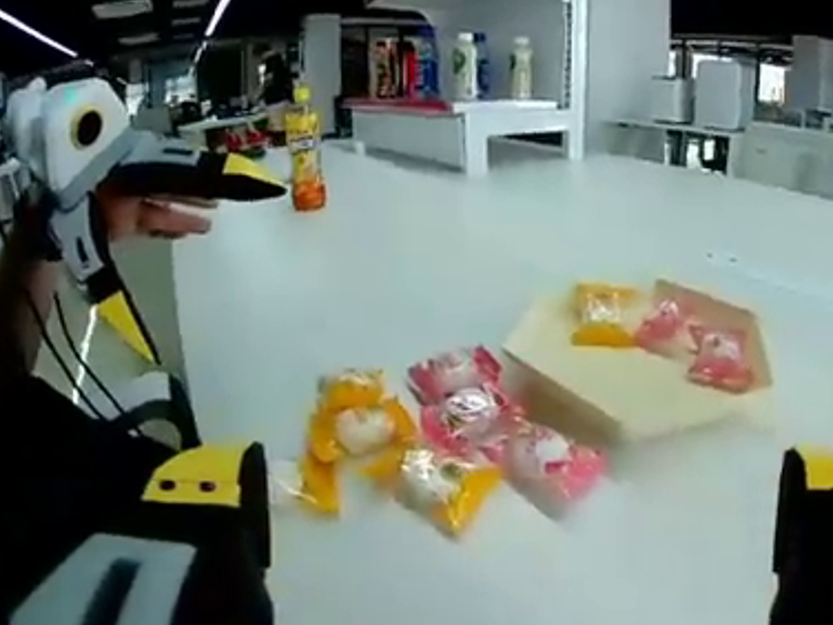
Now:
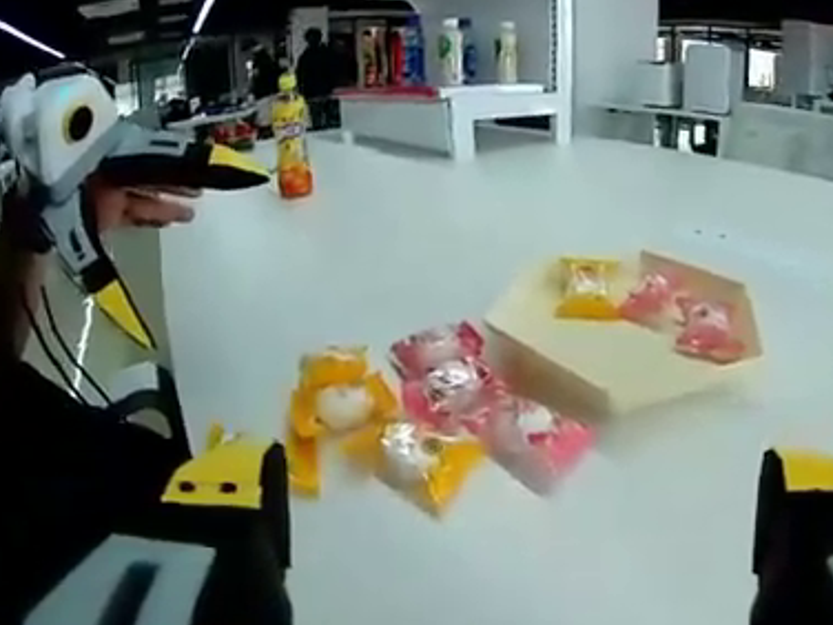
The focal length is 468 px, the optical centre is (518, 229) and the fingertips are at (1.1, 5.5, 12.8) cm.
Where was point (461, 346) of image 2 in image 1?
[479, 372]
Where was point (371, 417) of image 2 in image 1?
[389, 442]
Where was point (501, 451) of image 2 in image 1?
[518, 477]
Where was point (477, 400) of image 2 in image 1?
[494, 427]
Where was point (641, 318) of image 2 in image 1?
[654, 345]
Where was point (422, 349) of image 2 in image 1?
[439, 374]
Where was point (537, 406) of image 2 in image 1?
[554, 434]
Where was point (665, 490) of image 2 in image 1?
[677, 517]
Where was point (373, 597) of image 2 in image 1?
[392, 616]
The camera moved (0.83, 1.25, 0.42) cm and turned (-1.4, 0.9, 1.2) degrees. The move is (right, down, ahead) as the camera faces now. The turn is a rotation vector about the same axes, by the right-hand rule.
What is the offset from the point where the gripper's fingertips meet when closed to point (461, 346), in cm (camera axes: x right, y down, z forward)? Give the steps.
Match in image 1: (479, 372)
Lens distortion: too large to triangulate
Estimated depth: about 31.4 cm
Right of the camera: about -3.9 cm
Down from the camera: about 8.1 cm
Offset = (right, down, depth) - fingertips = (-3.9, 8.1, 31.4) - (1.1, 5.5, 12.8) = (-5.0, 2.6, 18.6) cm
Between the fingers? no
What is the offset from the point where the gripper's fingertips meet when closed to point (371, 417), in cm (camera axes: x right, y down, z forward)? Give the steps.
Match in image 1: (389, 442)
Lens distortion: too large to triangulate
Estimated depth: about 25.3 cm
Right of the camera: about -8.8 cm
Down from the camera: about 11.2 cm
Offset = (right, down, depth) - fingertips = (-8.8, 11.2, 25.3) - (1.1, 5.5, 12.8) = (-9.9, 5.7, 12.5) cm
Between the fingers? no
